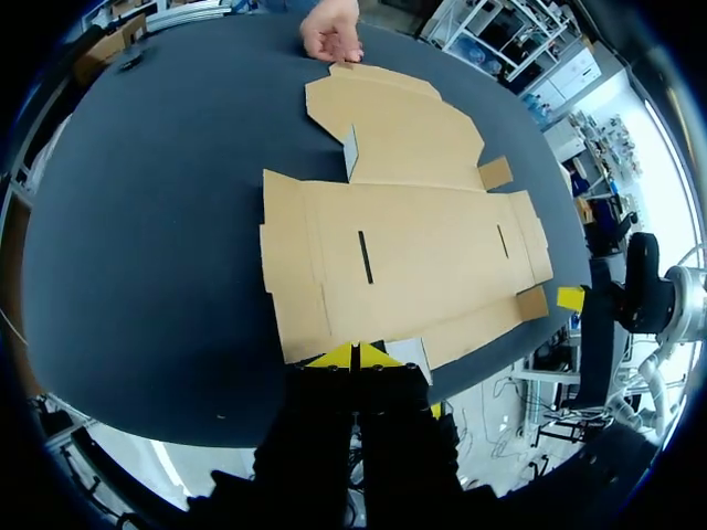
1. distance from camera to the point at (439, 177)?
The camera is 237 millimetres from the point at (439, 177).
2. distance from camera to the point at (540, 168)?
The camera is 373 millimetres from the point at (540, 168).
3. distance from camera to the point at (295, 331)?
The camera is 150 millimetres from the point at (295, 331).
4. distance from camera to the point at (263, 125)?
The camera is 188 millimetres from the point at (263, 125).
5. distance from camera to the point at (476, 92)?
The camera is 363 millimetres from the point at (476, 92).
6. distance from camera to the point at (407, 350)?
The camera is 176 millimetres from the point at (407, 350).
